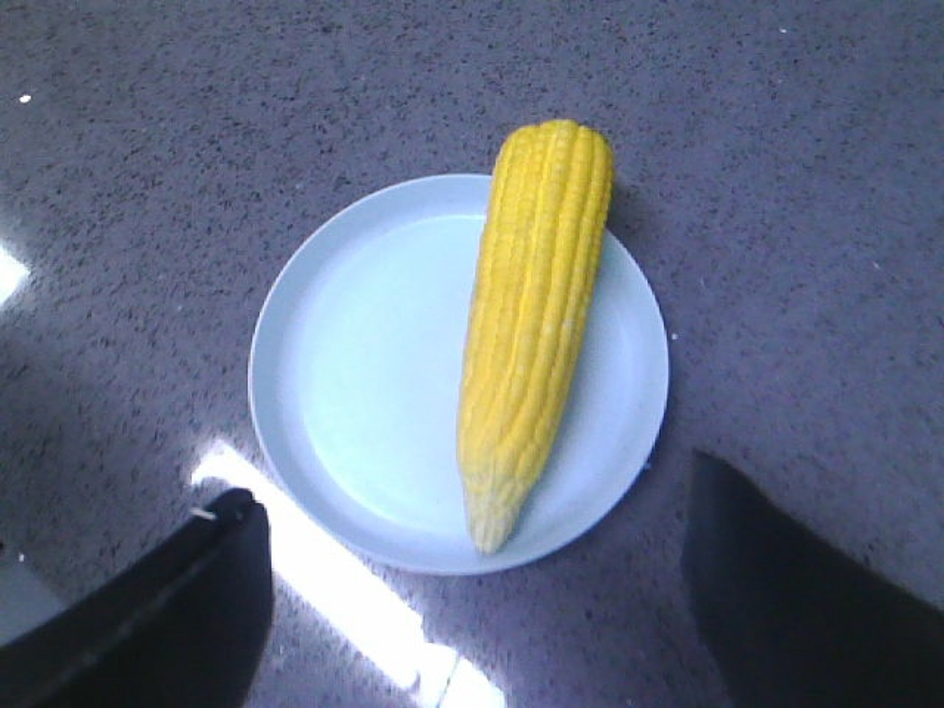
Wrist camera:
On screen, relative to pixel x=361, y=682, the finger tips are higher.
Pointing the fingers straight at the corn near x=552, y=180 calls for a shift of 0.029 m right and 0.027 m up.
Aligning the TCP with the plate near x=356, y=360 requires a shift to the left.
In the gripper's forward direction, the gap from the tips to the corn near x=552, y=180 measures 0.196 m.
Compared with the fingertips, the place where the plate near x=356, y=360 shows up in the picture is higher.
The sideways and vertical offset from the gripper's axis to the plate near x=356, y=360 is 0.057 m left and 0.059 m down.
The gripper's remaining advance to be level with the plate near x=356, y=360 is 0.216 m.
